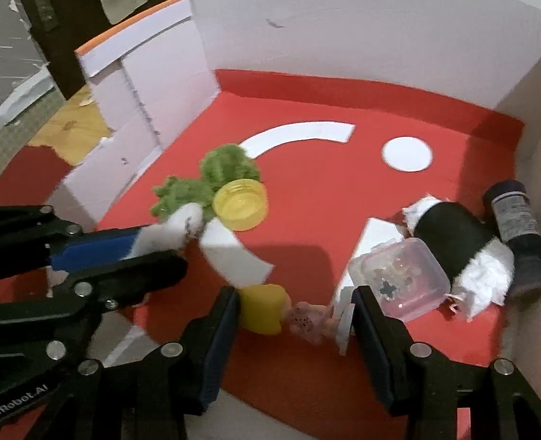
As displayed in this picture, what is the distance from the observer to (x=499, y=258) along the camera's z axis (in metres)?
0.095

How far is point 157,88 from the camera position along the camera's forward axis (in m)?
0.204

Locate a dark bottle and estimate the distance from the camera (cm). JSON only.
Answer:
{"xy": [516, 225], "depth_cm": 9.8}

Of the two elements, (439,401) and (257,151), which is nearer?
(439,401)

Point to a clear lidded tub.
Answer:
[398, 276]

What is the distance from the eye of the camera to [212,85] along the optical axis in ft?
0.826

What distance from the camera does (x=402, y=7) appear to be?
0.129m

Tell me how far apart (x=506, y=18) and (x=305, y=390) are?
0.713 ft

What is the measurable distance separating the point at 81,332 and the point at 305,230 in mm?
119

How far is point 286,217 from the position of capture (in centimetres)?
16.5

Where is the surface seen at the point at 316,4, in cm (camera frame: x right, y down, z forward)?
(2.8, -14.6, 15.7)

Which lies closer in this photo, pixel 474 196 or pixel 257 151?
pixel 474 196

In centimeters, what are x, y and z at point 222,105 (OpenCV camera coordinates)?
(-4.5, -10.4, 25.0)

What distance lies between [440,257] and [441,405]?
0.077 meters

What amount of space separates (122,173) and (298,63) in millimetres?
160

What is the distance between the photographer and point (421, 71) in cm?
15.4

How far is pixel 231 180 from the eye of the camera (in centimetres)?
16.8

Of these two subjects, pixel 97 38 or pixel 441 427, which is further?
pixel 97 38

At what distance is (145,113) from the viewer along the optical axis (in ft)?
0.668
